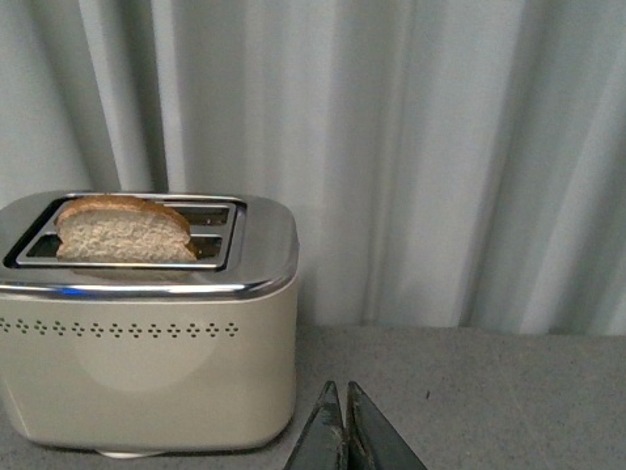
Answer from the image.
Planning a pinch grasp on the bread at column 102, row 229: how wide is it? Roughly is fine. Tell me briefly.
The span of the bread at column 102, row 229 from edge to edge is 5 centimetres.
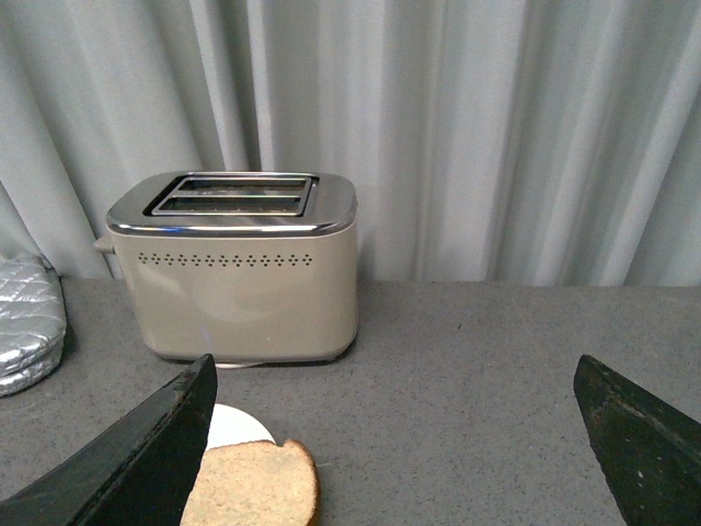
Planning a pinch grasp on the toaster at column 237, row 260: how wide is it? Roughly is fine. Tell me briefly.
The span of the toaster at column 237, row 260 from edge to edge is 24 centimetres.
